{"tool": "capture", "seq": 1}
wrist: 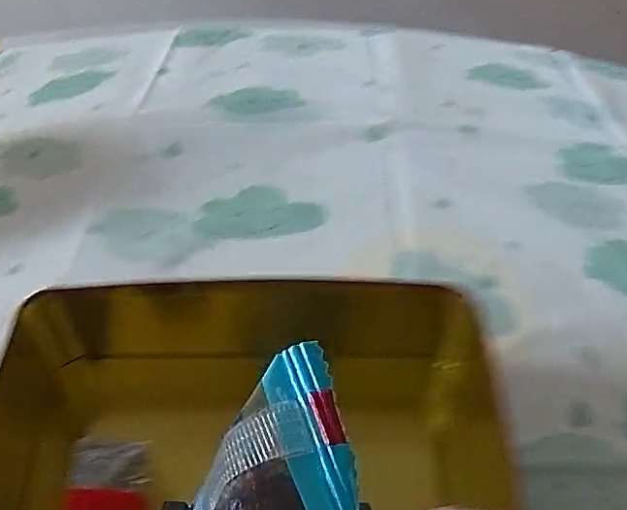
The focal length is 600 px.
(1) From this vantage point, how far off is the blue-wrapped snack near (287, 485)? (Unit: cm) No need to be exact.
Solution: 10 cm
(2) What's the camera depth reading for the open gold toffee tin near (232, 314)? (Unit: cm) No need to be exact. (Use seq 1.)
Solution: 23 cm
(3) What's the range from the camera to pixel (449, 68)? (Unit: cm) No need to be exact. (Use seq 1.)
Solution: 45 cm
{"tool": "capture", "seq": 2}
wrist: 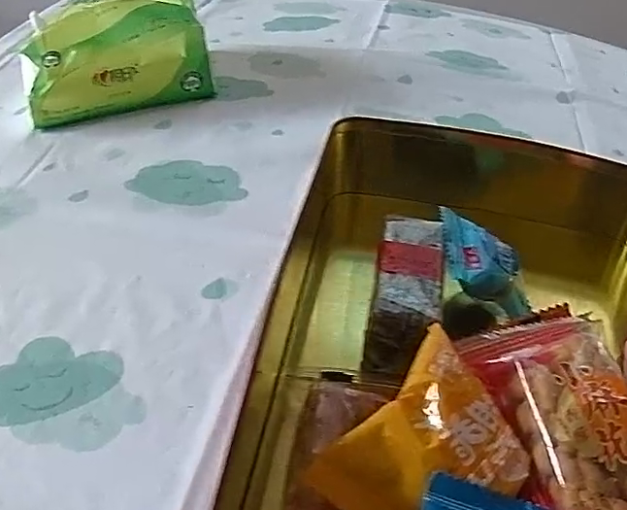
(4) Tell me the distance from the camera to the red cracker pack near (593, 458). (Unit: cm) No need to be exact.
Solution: 16 cm
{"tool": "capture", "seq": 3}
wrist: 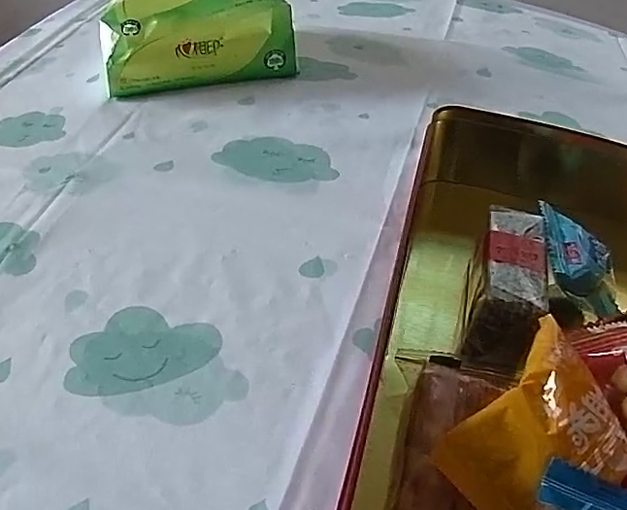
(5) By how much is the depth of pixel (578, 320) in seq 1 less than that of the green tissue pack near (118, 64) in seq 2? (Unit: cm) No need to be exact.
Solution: 11 cm
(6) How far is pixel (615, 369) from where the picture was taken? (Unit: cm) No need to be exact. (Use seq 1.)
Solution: 25 cm
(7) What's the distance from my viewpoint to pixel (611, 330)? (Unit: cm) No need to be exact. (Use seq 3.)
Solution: 20 cm
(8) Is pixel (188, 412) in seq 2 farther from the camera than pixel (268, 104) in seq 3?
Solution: no
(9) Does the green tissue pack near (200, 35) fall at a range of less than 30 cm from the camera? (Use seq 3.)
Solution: no
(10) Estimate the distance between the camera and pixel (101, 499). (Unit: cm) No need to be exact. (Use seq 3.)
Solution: 19 cm
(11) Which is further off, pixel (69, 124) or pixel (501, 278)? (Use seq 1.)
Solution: pixel (69, 124)
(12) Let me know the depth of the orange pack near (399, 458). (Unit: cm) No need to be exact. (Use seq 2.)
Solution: 17 cm
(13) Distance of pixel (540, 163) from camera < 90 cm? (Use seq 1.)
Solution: yes
